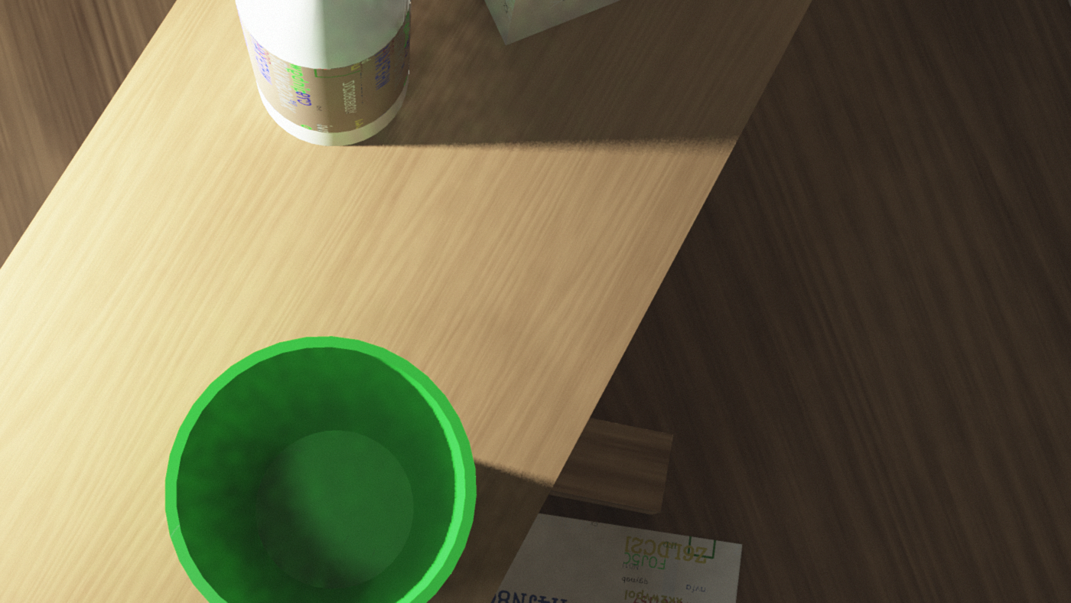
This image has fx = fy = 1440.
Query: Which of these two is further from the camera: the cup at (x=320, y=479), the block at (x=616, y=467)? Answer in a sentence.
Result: The block is further away.
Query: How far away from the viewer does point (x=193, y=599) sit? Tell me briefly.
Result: Around 46.1 cm.
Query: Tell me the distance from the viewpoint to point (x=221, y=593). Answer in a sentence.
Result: It's about 37.5 cm away.
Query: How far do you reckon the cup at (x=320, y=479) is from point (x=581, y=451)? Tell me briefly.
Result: Looks like 45.2 cm.
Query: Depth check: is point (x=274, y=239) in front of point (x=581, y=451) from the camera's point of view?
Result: Yep.
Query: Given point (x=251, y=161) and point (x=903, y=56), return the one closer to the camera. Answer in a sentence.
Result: Point (x=251, y=161) sits closer.
